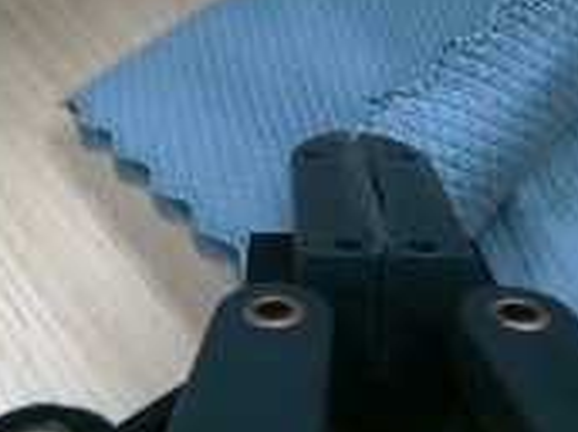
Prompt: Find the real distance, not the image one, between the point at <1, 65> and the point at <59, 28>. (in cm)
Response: 1.8 cm

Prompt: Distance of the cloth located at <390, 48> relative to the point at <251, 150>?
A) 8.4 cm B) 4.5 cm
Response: B)

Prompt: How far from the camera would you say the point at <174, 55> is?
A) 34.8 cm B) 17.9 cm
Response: B)

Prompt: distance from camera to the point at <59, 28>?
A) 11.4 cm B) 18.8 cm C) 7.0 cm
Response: B)

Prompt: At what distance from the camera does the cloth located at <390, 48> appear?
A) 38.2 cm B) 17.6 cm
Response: B)

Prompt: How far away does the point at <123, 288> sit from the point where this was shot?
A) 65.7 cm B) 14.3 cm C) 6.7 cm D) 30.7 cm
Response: B)

